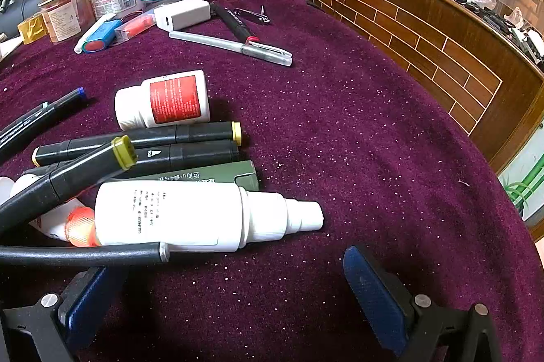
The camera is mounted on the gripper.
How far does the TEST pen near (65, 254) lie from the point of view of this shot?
8.0 cm.

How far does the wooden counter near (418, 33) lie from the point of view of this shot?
52.5 cm.

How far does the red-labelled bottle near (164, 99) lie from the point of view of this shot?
13.5 cm.

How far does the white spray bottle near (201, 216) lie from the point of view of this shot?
9.4 cm.

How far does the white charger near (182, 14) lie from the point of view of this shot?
24.6 cm.

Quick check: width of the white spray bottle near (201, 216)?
2.9 cm.

